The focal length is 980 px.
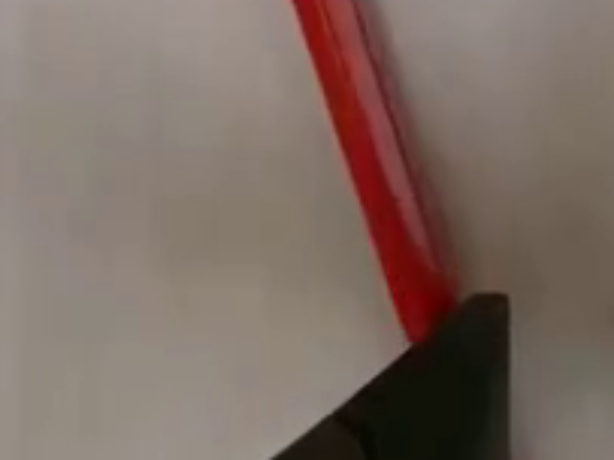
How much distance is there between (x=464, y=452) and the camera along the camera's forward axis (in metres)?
0.078

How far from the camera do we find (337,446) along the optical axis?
0.070m

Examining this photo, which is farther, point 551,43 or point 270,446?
point 270,446

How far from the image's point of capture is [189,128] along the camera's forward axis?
0.391 feet

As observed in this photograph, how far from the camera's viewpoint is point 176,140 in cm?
12.0

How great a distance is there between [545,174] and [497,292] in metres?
0.015

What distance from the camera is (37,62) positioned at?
12.3cm

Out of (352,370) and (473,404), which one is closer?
(473,404)

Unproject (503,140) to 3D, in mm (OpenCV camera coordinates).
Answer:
(22, -10, 109)

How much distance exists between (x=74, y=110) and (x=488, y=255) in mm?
52

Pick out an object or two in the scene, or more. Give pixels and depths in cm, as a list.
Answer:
- red pencil (337, 25): 10.9 cm

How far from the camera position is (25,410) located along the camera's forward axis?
13.4 cm

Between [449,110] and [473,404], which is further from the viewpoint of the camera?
[449,110]

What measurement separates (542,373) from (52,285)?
6.1 centimetres

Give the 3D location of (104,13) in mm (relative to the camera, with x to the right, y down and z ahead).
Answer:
(-23, -25, 119)

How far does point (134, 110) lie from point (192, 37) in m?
0.011

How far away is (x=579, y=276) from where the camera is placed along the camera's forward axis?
0.358 ft

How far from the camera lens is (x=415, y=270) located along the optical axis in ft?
0.369
